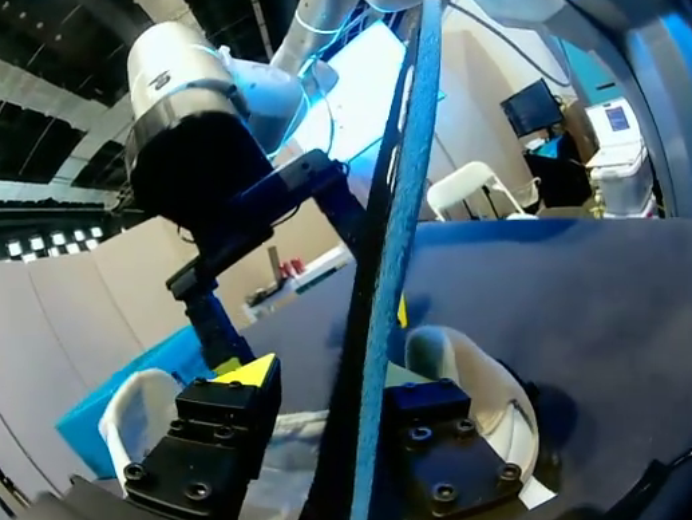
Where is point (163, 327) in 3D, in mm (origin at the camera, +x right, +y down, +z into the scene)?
(-1602, 623, 2092)

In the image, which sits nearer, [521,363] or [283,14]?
[521,363]

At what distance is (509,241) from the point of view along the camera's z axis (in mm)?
383

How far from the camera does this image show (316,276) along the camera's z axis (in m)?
1.74

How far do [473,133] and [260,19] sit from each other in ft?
12.33

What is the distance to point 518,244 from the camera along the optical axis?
1.172 ft

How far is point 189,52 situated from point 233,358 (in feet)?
0.79

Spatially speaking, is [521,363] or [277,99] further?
[277,99]

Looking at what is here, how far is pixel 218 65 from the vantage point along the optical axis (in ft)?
0.59

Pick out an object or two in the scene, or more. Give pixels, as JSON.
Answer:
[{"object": "insole", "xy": [387, 256]}]

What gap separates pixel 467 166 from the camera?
142.1 centimetres

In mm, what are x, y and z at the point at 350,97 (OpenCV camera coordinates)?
(42, -1056, 1630)

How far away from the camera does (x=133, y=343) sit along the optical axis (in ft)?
6.04

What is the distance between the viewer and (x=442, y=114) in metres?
2.03

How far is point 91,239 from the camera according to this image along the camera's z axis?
4047 millimetres

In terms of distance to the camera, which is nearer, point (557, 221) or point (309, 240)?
point (557, 221)

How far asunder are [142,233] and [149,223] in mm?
139

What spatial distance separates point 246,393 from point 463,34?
10.371ft
